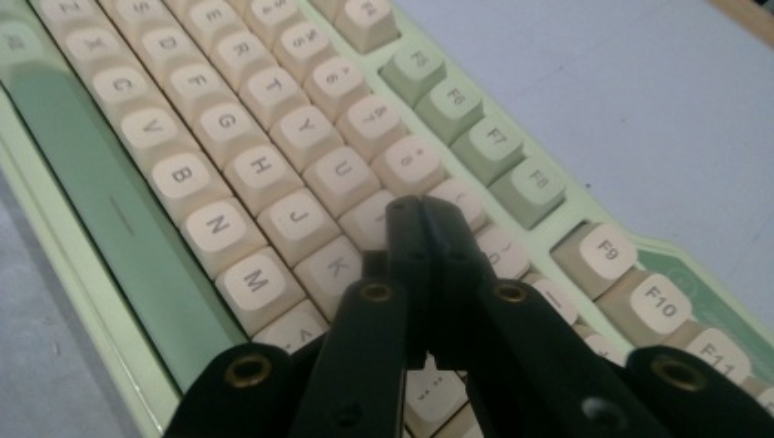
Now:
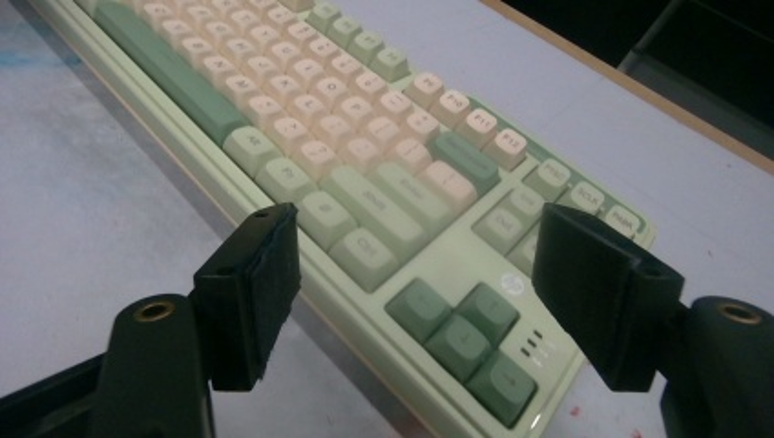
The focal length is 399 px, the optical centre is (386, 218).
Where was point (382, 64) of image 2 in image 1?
[521, 198]
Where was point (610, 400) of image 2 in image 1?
out of view
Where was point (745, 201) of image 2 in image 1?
out of view
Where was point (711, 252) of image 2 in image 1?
out of view
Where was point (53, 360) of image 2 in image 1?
out of view
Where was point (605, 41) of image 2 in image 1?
out of view
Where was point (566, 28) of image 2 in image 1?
out of view
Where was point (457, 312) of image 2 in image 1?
out of view
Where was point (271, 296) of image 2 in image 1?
on the gripper
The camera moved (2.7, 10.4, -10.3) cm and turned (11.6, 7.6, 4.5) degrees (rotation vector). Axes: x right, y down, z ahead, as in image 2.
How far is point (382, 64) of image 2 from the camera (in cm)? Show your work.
Same point in image 1: (521, 198)
Lens distortion: small
Without the rotation = (521, 198) rotated by (-11.6, -7.6, -4.5) degrees = (466, 270)
Disparity in y = 270 - 64 = 206 px
Pixels from centre = 270 - 218 = 52 px
Depth = (focal length * move down - pixels from centre * move ahead) / disparity = (399 * 10.4 - 52 * (-10.3)) / 206 = (4149.6 - (-535.6)) / 206 = 4685.2 / 206 = 22.7 cm
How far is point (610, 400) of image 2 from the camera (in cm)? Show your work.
Same point in image 1: out of view, so can't triangulate
Depth by eye: about 16.8 cm
